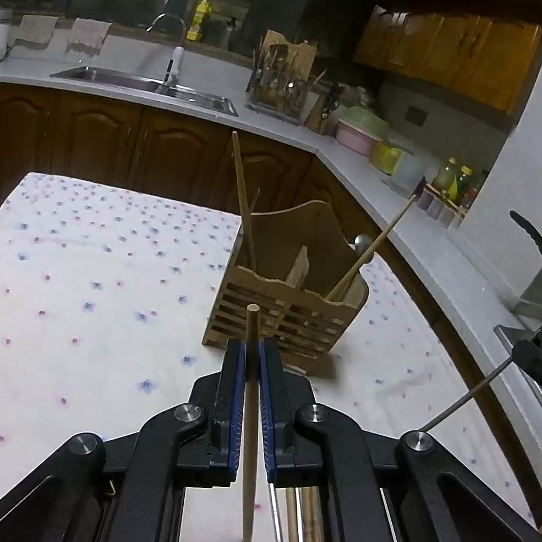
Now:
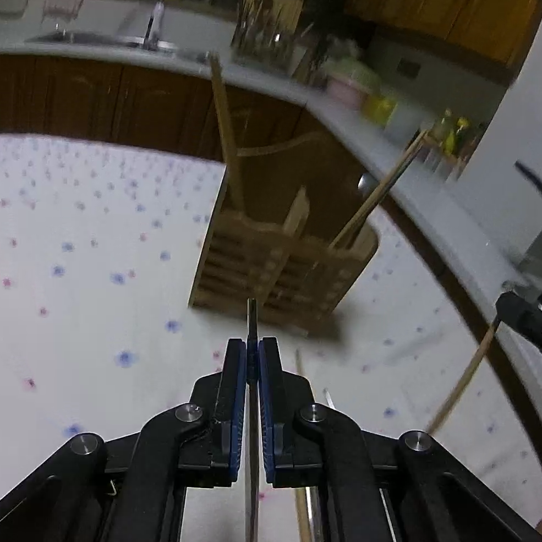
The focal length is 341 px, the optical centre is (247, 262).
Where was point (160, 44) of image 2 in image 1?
[179, 87]
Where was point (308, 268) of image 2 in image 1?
[307, 316]
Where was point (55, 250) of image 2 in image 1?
[85, 288]
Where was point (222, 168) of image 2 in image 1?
[235, 220]
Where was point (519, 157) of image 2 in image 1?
[514, 205]
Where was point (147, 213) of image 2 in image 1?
[167, 259]
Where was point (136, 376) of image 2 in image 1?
[156, 400]
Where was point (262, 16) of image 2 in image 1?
[277, 63]
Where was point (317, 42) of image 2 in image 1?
[329, 89]
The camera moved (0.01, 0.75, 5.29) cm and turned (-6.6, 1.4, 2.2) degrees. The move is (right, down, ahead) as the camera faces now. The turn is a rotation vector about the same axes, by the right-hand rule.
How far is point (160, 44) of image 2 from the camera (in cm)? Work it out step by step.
In image 1: (179, 87)
Lens distortion: too large to triangulate
Depth by eye ≈ 135.2 cm
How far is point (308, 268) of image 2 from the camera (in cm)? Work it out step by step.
In image 1: (307, 316)
Lens distortion: small
Corrected for the turn = (307, 316) rotated by (6.6, -1.4, -2.2) degrees = (299, 274)
Disparity in x = 299 − 308 = -9 px, too small to triangulate
Depth by eye ≈ 30.2 cm
